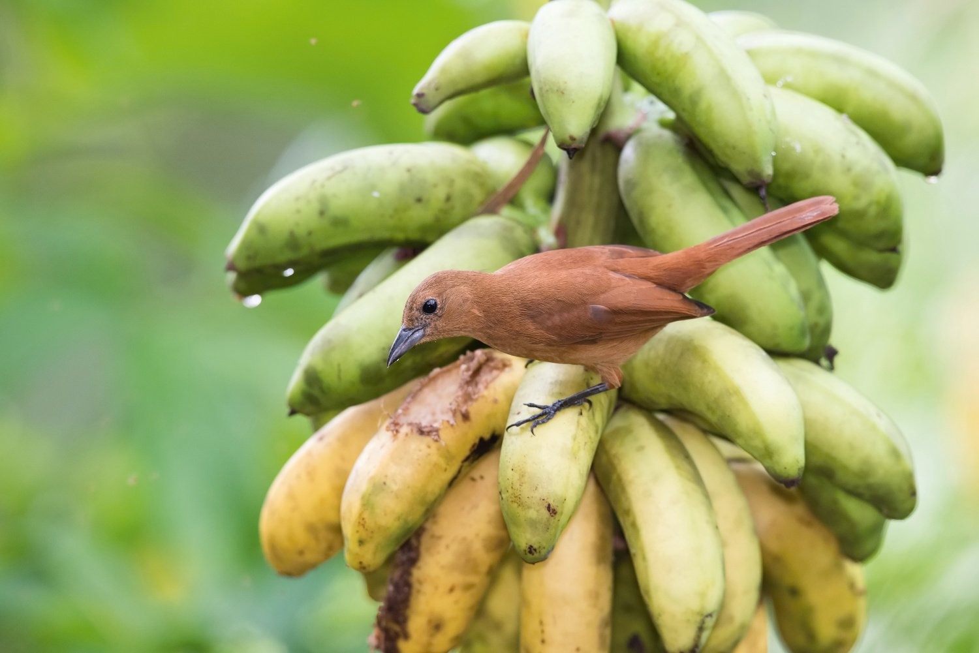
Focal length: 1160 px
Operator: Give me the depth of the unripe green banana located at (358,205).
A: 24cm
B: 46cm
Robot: B
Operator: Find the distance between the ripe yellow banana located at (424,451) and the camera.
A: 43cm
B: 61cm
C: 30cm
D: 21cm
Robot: A
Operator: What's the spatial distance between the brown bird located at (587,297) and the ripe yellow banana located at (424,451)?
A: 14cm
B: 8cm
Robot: B
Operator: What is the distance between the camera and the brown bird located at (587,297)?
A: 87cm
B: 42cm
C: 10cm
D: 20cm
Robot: B
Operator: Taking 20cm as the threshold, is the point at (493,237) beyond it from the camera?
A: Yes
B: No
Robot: A
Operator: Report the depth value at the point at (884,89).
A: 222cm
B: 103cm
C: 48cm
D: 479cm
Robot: C
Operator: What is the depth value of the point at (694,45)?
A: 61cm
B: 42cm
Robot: B
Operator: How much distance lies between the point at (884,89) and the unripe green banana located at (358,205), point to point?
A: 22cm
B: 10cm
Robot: A
